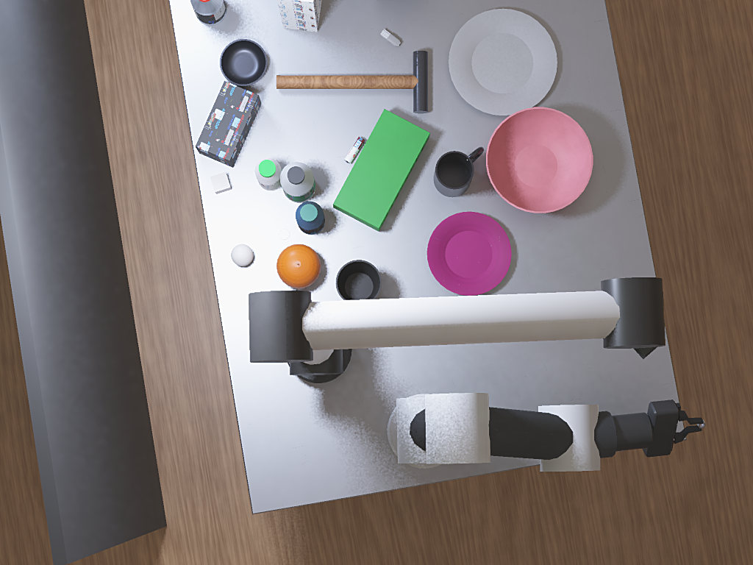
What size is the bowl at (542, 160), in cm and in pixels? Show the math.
Actual size ≈ 18.8 cm
Endpoints: (486, 160), (592, 160)
Size in pixels = 592 - 486 = 106 px
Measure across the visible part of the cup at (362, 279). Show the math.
Actual size ≈ 8.1 cm
Endpoints: (335, 280), (381, 279)
Size in pixels = √((381 - 335)² + (280 - 279)²) = 46 px
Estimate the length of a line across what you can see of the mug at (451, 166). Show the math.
Actual size ≈ 7.1 cm
Endpoints: (437, 160), (473, 175)
Size in pixels = √((473 - 437)² + (175 - 160)²) = 39 px
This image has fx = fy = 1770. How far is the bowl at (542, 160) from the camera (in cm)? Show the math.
Distance = focal length × actual size / size in pixels = 1770 × 18.8 / 106 = 313.9 cm
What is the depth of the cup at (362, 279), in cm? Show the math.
Distance = focal length × actual size / size in pixels = 1770 × 8.1 / 46 = 311.7 cm
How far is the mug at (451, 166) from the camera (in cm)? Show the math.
Distance = focal length × actual size / size in pixels = 1770 × 7.1 / 39 = 322.2 cm
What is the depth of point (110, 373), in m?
3.32
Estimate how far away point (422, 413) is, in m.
2.89
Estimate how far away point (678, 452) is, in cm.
378.8
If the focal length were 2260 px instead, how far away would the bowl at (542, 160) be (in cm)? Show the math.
Distance = focal length × actual size / size in pixels = 2260 × 18.8 / 106 = 400.8 cm
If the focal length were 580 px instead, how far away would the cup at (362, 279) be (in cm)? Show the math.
Distance = focal length × actual size / size in pixels = 580 × 8.1 / 46 = 102.1 cm
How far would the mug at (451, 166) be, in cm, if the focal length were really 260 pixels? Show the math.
Distance = focal length × actual size / size in pixels = 260 × 7.1 / 39 = 47.3 cm
